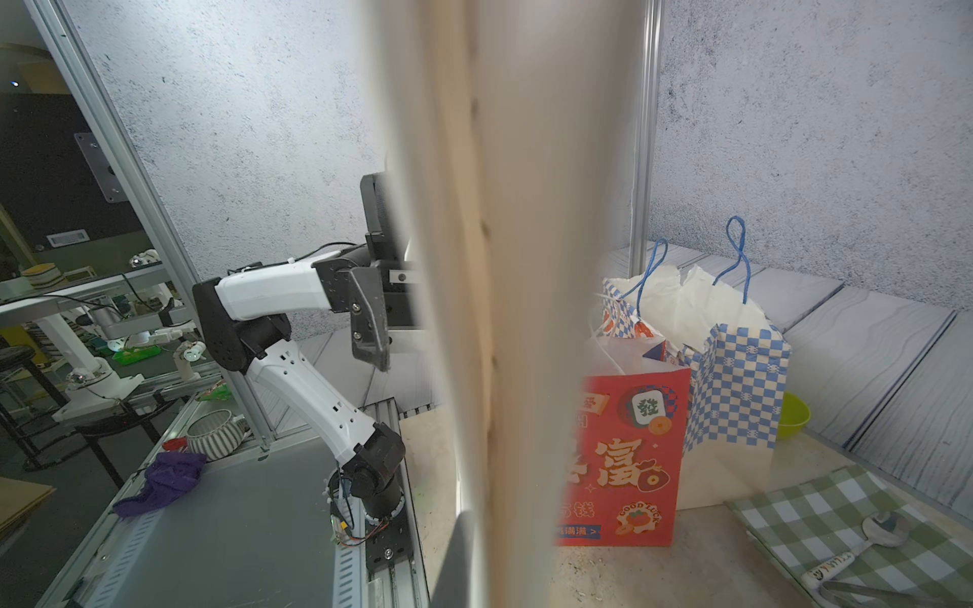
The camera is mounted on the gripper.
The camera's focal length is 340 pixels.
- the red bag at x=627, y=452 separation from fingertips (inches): 15
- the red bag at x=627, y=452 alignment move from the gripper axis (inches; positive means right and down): (7, 9)
